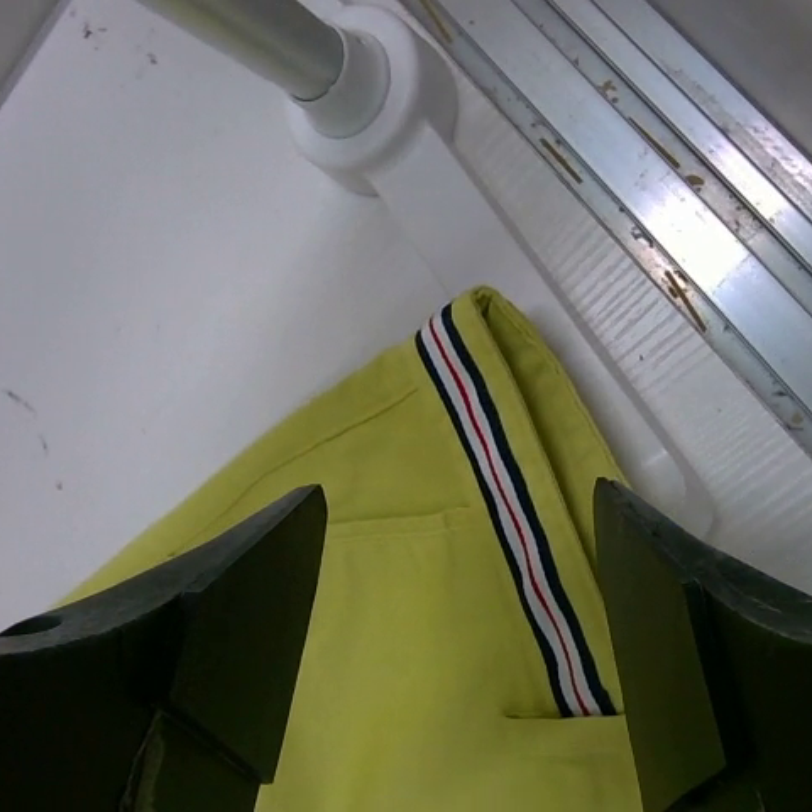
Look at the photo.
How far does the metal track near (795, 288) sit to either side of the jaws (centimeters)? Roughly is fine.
I'd say 11 cm right.

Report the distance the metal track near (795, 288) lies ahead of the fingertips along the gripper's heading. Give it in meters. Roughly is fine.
Approx. 0.08 m.

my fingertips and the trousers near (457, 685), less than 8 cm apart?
No.

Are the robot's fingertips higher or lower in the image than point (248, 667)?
In the image, the robot's fingertips appear higher than point (248, 667).

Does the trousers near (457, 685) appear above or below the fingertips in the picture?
The trousers near (457, 685) appears below the fingertips in the picture.

